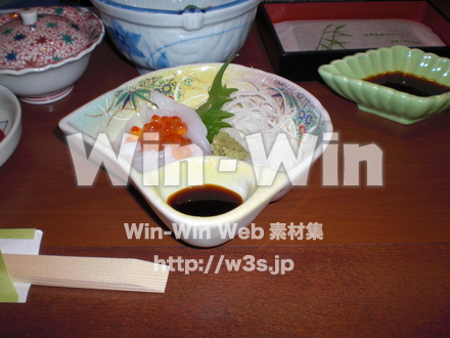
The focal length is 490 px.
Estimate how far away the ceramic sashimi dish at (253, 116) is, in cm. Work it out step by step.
Endpoints: (97, 97), (238, 233)
Actual span ≈ 14.0 cm
Span in pixels = √((238 − 97)² + (233 − 97)²) = 196 px
Distance from the camera = focal length × actual span ÷ span in pixels = 490 × 14.0 ÷ 196 = 35.0 cm
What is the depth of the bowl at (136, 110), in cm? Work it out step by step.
Endpoints: (108, 91), (249, 224)
Actual span ≈ 13.8 cm
Span in pixels = √((249 − 108)² + (224 − 91)²) = 194 px
Distance from the camera = focal length × actual span ÷ span in pixels = 490 × 13.8 ÷ 194 = 34.9 cm
